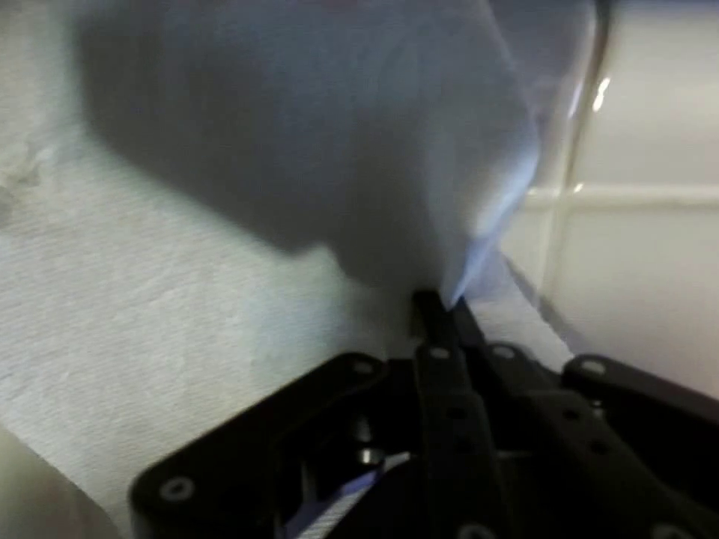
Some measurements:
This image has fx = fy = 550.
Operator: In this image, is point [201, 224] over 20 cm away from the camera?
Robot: No.
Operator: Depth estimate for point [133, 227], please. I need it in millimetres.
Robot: It's roughly 147 mm from the lens.
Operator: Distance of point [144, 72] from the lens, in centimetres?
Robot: 13.2 cm or so.
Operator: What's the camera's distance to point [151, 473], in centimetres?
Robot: Estimated at 8.7 cm.
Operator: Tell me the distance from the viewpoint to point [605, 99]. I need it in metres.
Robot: The camera is 0.147 m from point [605, 99].
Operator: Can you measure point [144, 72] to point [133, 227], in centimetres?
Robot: ~4.1 cm
